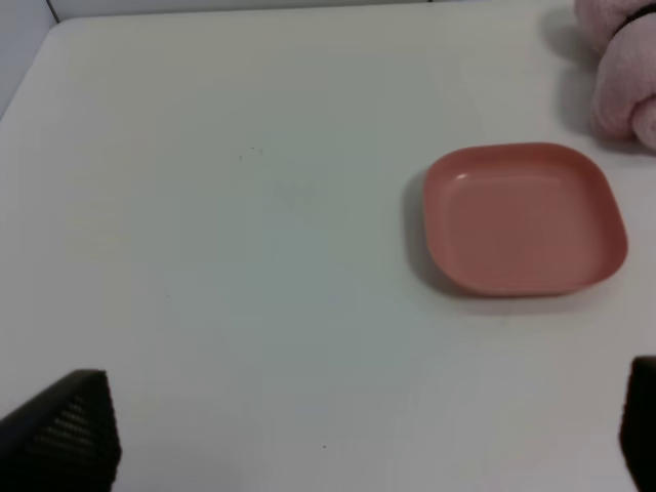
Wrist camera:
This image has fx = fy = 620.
Could you check which is nearer to the camera, pixel 263,326 or pixel 285,145?
A: pixel 263,326
B: pixel 285,145
Answer: A
need distance pixel 256,69 to pixel 336,74
A: 53 millimeters
B: 115 millimeters
C: 78 millimeters
Answer: C
How far does the camera sit from pixel 383,450?
A: 357 millimeters
B: 188 millimeters
C: 99 millimeters
Answer: A
I'm wondering how far pixel 292,31 is from pixel 285,145.
A: 170 millimeters
B: 110 millimeters
Answer: A
Say how far pixel 606,419 is from pixel 383,450.
A: 129 millimeters
B: 215 millimeters
Answer: A
distance camera pixel 256,69
A: 338 millimeters
B: 191 millimeters
C: 1058 millimeters
D: 598 millimeters
Answer: D
